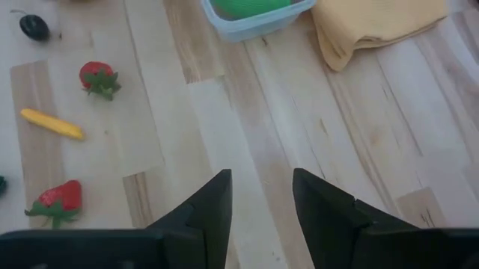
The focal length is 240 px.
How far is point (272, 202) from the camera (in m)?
0.25
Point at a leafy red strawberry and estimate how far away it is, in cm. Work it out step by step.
Position in the image: (57, 205)
Opposite edges: (48, 190), (62, 221)
Span in pixels = √((62 − 48)² + (221 − 190)²) = 34 px
Actual span ≈ 2.9 cm
Depth = focal length × actual span ÷ span in pixels = 240 × 2.9 ÷ 34 = 20.5 cm
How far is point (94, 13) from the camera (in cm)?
28.4
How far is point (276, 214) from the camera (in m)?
0.24
